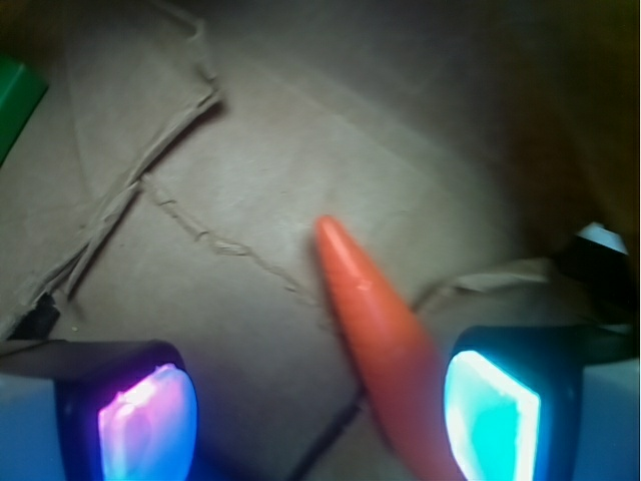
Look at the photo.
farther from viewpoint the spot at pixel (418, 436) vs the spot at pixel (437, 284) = The spot at pixel (437, 284)
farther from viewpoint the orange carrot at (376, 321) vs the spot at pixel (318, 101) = The spot at pixel (318, 101)
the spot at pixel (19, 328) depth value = 9.7 cm
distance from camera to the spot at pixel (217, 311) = 11.4 cm
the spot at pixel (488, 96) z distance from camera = 10.7 cm
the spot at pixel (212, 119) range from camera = 11.6 cm
